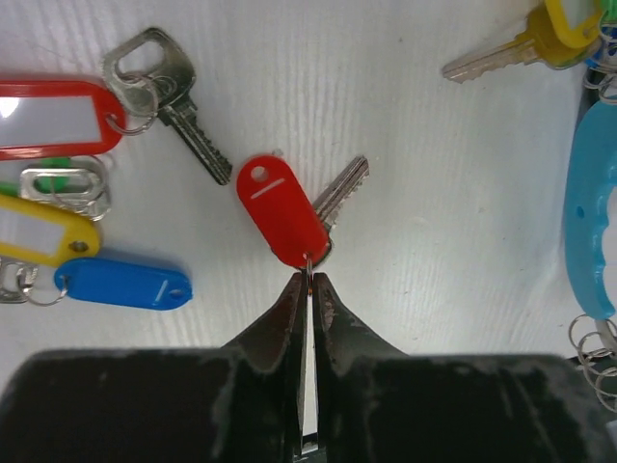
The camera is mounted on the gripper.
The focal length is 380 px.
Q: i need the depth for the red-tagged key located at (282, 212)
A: About 0.143 meters from the camera.
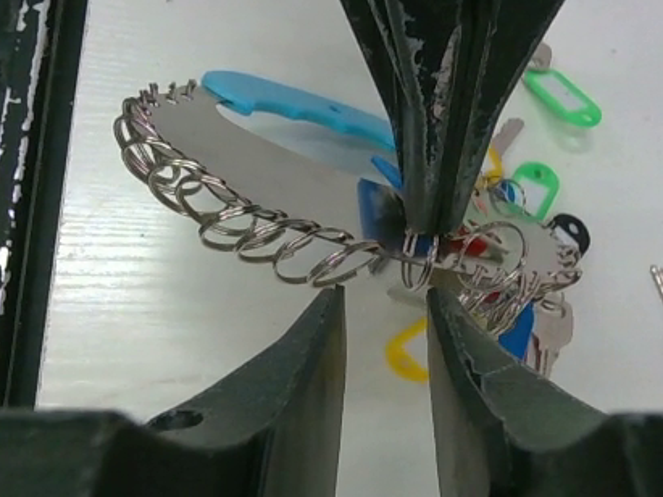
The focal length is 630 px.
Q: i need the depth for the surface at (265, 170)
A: About 0.176 meters from the camera.
